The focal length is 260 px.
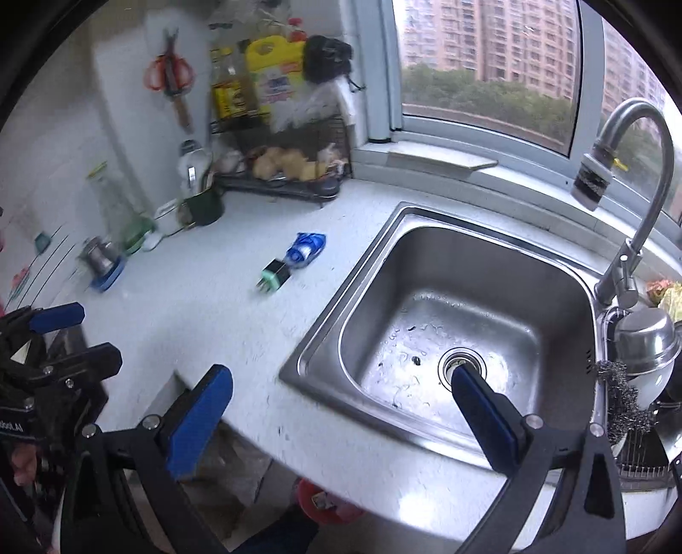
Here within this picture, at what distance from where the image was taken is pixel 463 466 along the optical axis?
19.9 centimetres

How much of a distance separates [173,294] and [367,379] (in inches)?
15.47

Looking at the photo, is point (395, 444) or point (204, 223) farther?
point (204, 223)

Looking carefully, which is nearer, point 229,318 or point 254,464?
point 229,318

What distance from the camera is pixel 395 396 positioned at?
43.4 cm

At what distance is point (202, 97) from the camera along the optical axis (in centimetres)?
46.7

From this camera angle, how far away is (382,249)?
0.418 m

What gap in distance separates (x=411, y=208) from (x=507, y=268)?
0.227 m

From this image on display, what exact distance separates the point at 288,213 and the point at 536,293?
545 mm

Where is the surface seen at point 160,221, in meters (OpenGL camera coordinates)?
(-0.439, 0.168, -0.502)

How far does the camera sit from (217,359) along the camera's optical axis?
0.315m

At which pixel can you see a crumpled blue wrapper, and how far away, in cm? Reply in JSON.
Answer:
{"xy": [306, 250], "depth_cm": 38.9}

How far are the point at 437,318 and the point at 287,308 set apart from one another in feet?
1.109

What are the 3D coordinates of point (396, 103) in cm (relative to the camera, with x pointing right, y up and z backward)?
(12.2, 42.2, -46.8)

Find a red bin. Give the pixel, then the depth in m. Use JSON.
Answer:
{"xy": [324, 503], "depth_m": 0.626}

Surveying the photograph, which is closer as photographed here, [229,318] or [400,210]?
[229,318]

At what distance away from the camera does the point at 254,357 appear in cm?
31.3

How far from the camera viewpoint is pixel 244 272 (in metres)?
0.416

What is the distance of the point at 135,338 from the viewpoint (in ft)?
1.144
